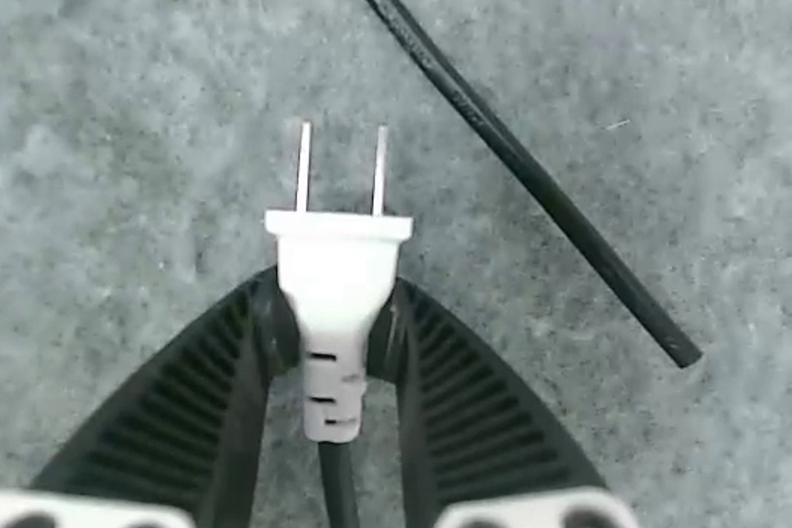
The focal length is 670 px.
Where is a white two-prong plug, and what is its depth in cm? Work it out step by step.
Pixel: (338, 269)
Edges: (282, 291), (397, 269)
Apparent size = √((397 - 282)² + (291 - 269)²) = 117 px
Real size ≈ 2.0 cm
Depth = focal length × real size / apparent size = 670 × 2.0 / 117 = 11.5 cm
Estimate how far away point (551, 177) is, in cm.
15.0
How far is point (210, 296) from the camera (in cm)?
13.0
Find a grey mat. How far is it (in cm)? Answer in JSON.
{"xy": [666, 8], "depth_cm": 15.8}
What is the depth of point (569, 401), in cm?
15.2
